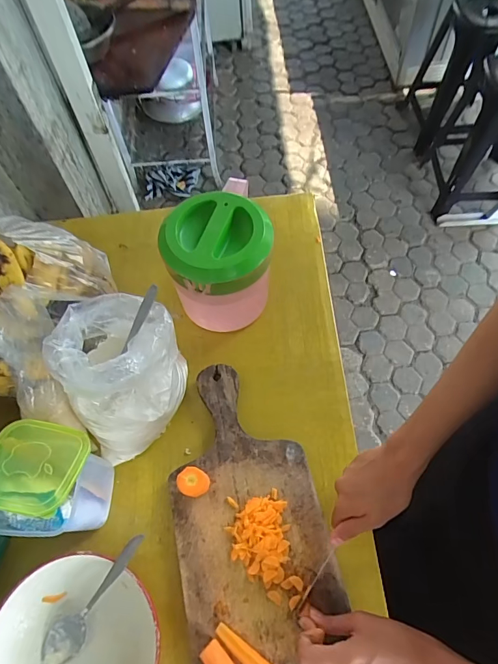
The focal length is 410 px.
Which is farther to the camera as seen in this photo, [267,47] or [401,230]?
[267,47]

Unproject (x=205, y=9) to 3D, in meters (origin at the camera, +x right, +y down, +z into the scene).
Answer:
(-0.174, -1.290, 1.721)

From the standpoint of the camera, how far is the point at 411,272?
1557 millimetres

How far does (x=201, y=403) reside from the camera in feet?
1.763

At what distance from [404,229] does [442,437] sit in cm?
145.3

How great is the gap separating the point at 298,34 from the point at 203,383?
2.540m

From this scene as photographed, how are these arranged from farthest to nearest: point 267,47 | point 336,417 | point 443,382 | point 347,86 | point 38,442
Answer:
point 267,47
point 347,86
point 336,417
point 38,442
point 443,382

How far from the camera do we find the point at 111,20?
3.185ft

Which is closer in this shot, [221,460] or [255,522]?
[255,522]

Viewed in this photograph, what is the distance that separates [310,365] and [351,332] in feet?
3.067

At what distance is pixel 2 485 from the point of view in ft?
1.312

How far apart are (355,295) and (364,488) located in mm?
1191

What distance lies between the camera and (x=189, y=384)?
1.853 ft

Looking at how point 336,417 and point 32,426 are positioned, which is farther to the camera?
point 336,417

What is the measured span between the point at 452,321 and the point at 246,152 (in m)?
1.145

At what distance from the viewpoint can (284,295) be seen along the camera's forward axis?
0.611 m

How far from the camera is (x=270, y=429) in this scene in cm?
51.7

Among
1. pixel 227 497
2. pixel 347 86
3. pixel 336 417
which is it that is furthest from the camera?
pixel 347 86

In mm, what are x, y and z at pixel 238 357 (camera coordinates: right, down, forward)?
(-14, 36, 568)

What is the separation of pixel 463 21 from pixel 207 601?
2.181m

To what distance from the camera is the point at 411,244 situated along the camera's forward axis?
162.0 centimetres

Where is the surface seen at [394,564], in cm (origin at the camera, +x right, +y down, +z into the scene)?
(16.7, 26.7, 45.0)

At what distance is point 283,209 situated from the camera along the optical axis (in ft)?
2.255
